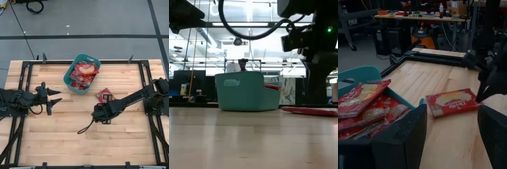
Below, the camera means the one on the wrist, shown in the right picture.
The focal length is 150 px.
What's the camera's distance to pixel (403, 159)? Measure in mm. 58 millimeters or so.
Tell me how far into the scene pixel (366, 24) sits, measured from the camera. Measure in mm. It's roughly 3634 millimeters from the lens.
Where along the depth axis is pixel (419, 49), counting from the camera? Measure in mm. 855 millimeters, roughly.
